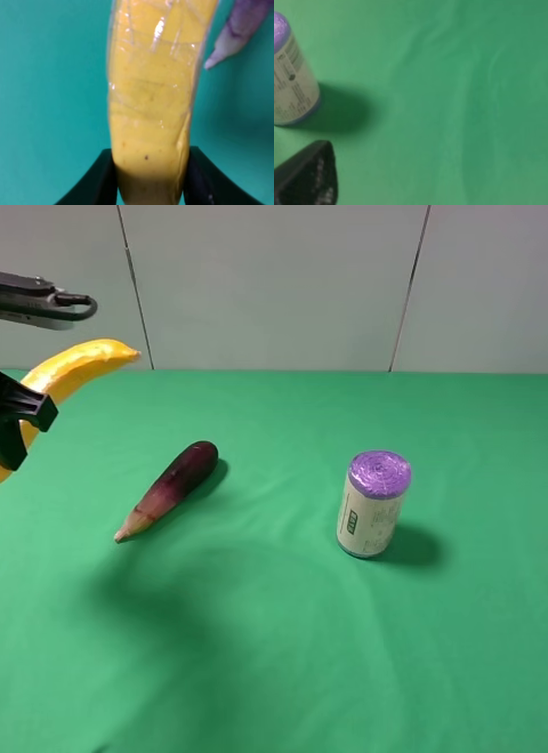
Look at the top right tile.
How far do the fingertips need to slide left or right to match up with the can at (286, 73)? (Unit: inches)
Answer: left 6.5
How much reach is still needed along the approach axis to get level with the can at (286, 73)? (Unit: inches) Just the number.
Answer: 8.5
